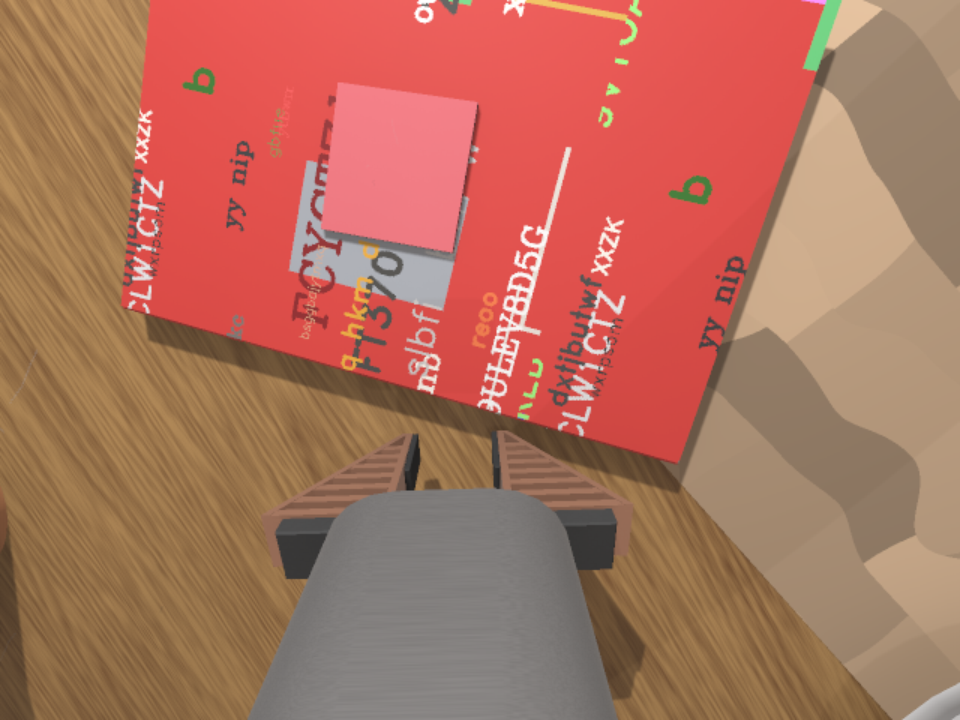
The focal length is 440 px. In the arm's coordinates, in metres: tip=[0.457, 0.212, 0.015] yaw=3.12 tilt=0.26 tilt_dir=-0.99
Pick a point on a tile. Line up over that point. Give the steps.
Tile: pixel (398, 165)
Going straight down, the gripper lands at: (461, 435)
Error right in the image ≈ -0.016 m
Error up in the image ≈ 0.102 m
Image right, in the arm's axes = (cos(yaw), sin(yaw)) = (cos(3.12), sin(3.12)) = (-1.000, 0.022)
Image up, in the arm's axes = (-sin(yaw), cos(yaw)) = (-0.022, -1.000)
Move = error right * image right + error up * image up = -0.016 * (-1.000, 0.022) + 0.102 * (-0.022, -1.000) = (0.014, -0.102) m
Goal = tip + move = (0.457, 0.212) + (0.014, -0.102) = (0.471, 0.110) m
Length of the move = sqrt(0.014^2 + (-0.102)^2) = 0.103 m
Lined up before moving (within 0.02 m)? 0.103 >= 0.02, so no
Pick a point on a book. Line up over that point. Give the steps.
Book: pixel (554, 212)
Going straight down, the gripper lands at: (461, 435)
Error right in the image ≈ 0.037 m
Error up in the image ≈ 0.084 m
Image right, in the arm's axes = (cos(yaw), sin(yaw)) = (cos(3.12), sin(3.12)) = (-1.000, 0.022)
Image up, in the arm's axes = (-sin(yaw), cos(yaw)) = (-0.022, -1.000)
Move = error right * image right + error up * image up = 0.037 * (-1.000, 0.022) + 0.084 * (-0.022, -1.000) = (-0.039, -0.083) m
Goal = tip + move = (0.457, 0.212) + (-0.039, -0.083) = (0.418, 0.129) m
Length of the move = sqrt((-0.039)^2 + (-0.083)^2) = 0.092 m
Lined up before moving (within 0.02 m)? 0.092 >= 0.02, so no
